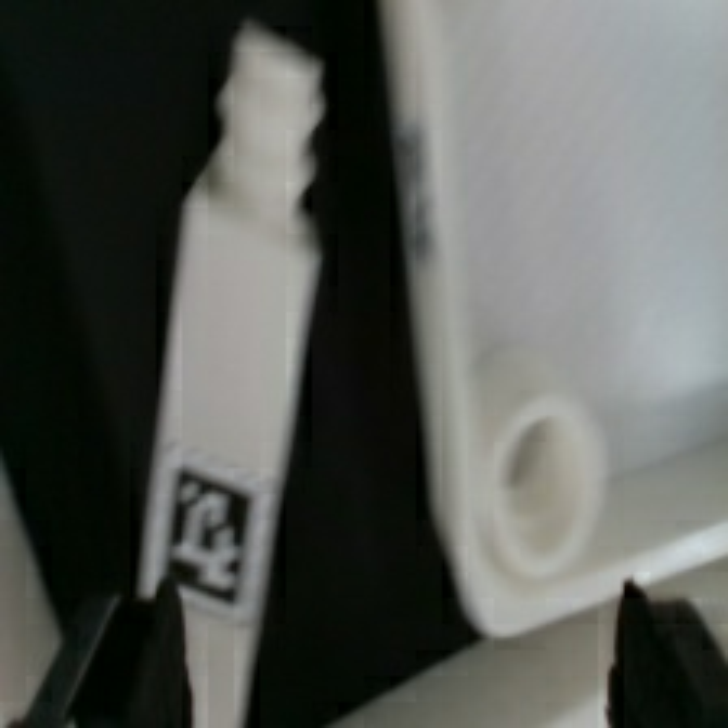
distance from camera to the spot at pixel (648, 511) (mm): 167
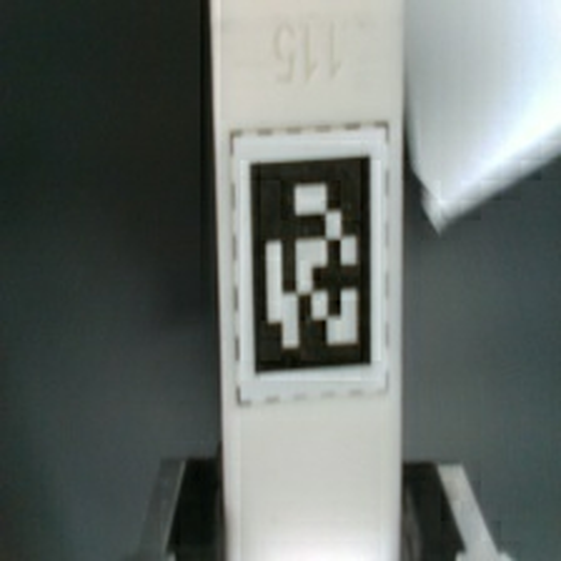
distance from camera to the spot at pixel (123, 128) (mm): 97
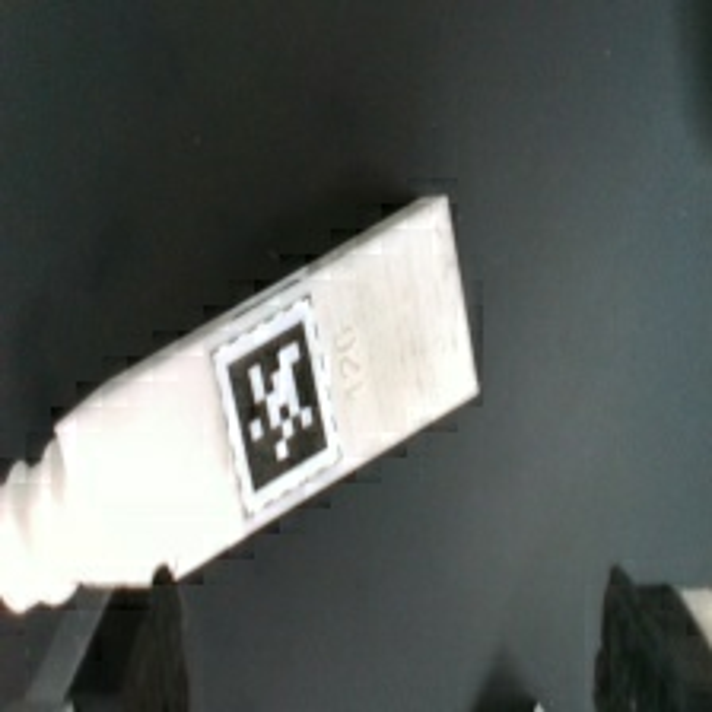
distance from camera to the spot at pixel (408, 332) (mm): 128
